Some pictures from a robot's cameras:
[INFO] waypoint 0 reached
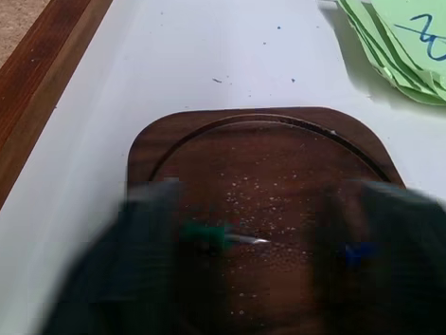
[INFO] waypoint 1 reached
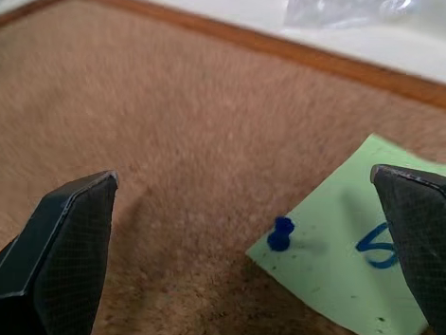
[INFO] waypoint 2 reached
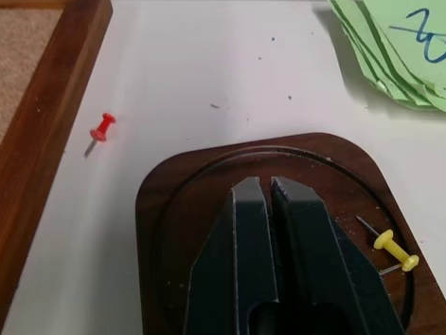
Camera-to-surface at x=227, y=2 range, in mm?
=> ~234 millimeters.
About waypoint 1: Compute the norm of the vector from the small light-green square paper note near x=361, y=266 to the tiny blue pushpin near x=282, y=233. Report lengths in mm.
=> ~26 millimeters.
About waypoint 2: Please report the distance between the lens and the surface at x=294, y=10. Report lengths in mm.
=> ~232 millimeters.
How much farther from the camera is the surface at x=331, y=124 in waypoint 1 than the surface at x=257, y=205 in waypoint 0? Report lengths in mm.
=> 43 millimeters.
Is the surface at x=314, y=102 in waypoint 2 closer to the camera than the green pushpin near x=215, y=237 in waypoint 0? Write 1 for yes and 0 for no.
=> 0
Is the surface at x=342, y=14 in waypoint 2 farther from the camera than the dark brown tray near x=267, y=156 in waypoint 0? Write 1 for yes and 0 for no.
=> 1
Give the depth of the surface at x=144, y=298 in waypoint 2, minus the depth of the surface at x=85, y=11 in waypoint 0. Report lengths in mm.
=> -64 millimeters.
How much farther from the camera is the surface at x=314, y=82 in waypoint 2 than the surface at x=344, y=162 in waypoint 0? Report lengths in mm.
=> 52 millimeters.
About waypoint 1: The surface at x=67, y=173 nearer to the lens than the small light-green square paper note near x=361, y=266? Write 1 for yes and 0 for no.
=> 0
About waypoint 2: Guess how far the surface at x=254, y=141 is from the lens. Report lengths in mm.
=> ~162 millimeters.
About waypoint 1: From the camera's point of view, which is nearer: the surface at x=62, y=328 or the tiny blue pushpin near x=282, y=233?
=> The surface at x=62, y=328.
